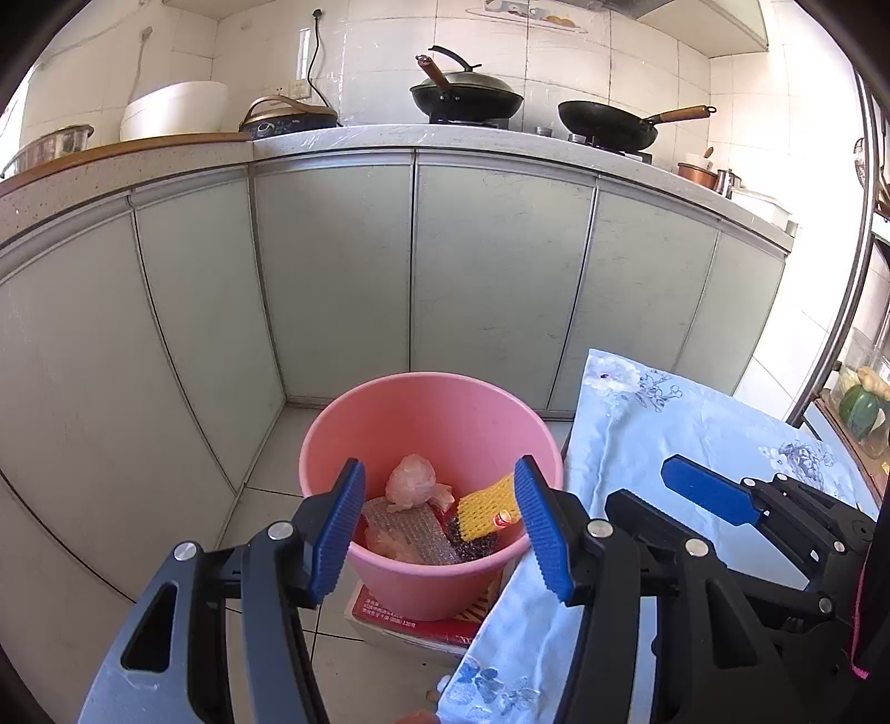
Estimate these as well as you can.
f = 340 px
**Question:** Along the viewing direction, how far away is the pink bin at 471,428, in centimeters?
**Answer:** 38.9 cm

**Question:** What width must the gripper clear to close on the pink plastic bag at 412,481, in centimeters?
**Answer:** 6.2 cm

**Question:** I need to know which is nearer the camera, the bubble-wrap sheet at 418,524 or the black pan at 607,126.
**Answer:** The bubble-wrap sheet

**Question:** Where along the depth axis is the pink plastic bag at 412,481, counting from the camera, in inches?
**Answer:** 15.2 in

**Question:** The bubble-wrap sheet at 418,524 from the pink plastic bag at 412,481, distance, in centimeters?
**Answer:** 5.5 cm

